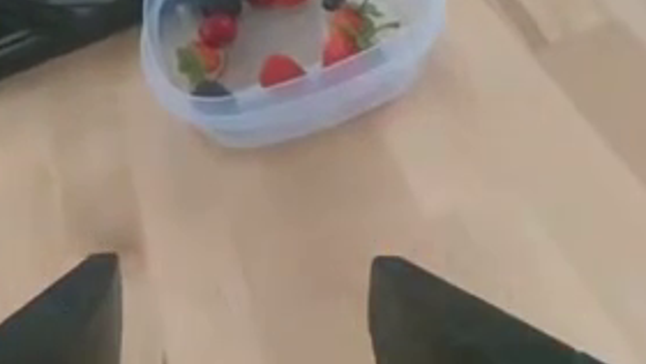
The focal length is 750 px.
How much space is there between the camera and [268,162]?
43.2cm

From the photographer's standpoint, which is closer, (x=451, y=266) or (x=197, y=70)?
(x=451, y=266)

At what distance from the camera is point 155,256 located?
0.404m

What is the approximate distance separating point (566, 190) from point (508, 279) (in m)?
0.058

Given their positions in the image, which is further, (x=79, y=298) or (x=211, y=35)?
(x=211, y=35)

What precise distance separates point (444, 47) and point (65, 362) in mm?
419

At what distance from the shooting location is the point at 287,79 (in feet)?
1.454

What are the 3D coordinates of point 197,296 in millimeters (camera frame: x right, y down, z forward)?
(-66, 59, 383)

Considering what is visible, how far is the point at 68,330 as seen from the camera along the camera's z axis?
0.247 feet

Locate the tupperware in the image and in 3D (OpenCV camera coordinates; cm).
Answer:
(291, 14), at (-2.3, -11.3, 50.7)

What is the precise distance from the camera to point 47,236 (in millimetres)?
430

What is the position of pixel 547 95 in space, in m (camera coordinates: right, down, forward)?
(0.117, -0.047, 0.424)

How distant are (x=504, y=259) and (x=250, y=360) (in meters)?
0.127

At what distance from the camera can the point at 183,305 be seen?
0.380 metres

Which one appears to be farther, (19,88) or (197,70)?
(19,88)

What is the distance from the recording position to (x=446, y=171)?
1.327 ft

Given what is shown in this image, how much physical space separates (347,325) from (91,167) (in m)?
0.203

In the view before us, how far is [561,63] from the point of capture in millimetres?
436
